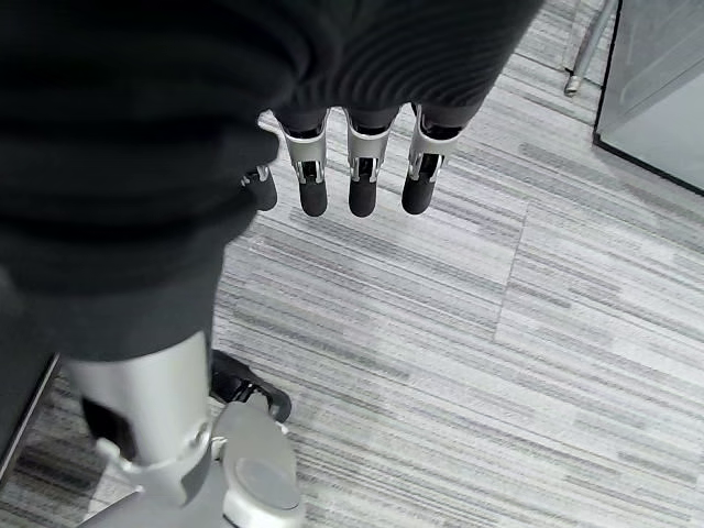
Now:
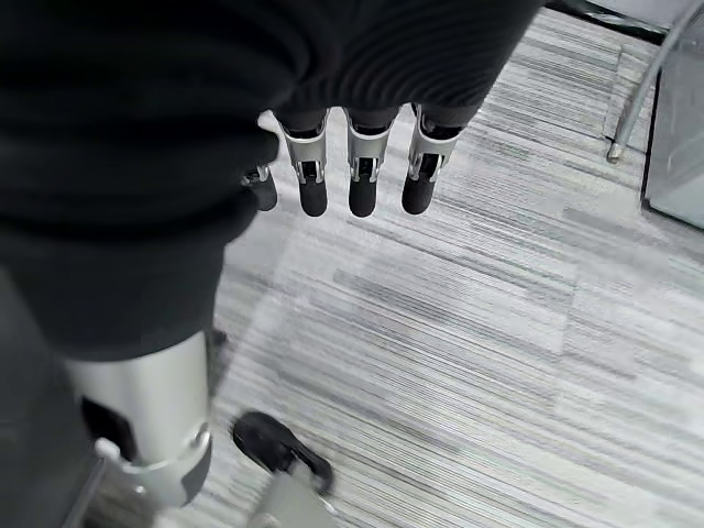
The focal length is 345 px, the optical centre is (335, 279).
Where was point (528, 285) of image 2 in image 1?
[481, 221]
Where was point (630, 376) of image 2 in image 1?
[566, 304]
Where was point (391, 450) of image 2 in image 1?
[346, 379]
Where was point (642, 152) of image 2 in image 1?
[598, 85]
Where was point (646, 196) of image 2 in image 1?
[597, 131]
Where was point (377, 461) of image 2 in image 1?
[334, 389]
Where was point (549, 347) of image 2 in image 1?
[496, 279]
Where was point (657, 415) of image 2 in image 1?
[586, 338]
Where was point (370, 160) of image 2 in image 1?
on the gripper
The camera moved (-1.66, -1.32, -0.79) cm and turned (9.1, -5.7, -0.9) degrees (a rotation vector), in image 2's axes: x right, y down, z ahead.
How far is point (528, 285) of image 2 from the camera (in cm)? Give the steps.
Match in image 1: (481, 221)
Lens distortion: small
Corrected for the turn = (481, 221) rotated by (-9.1, 5.7, 0.9) degrees = (522, 278)
Parallax in y = 278 - 285 = -7 px, too small to triangulate
Depth ≈ 64.4 cm
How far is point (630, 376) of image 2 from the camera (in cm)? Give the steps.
Match in image 1: (566, 304)
Lens distortion: small
Corrected for the turn = (566, 304) rotated by (-9.1, 5.7, 0.9) degrees = (626, 369)
Parallax in y = 369 - 376 = -7 px, too small to triangulate
Depth ≈ 58.8 cm
